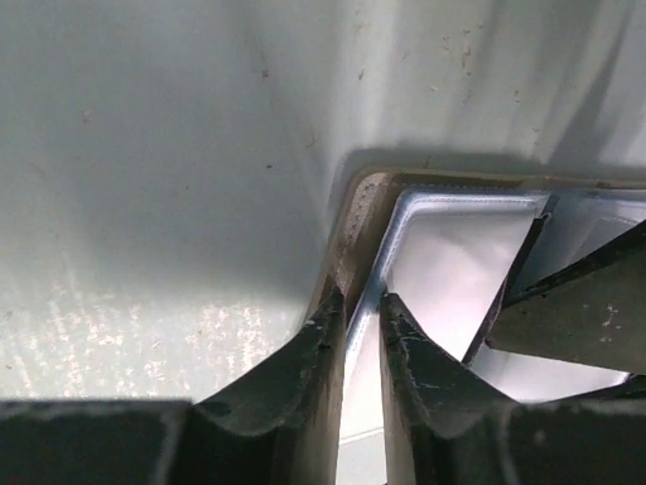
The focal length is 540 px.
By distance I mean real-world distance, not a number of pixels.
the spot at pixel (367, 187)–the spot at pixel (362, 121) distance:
1.8 cm.
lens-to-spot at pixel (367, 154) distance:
12.9 cm.
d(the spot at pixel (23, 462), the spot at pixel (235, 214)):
9.0 cm.
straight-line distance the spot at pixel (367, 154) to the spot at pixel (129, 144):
5.4 cm.
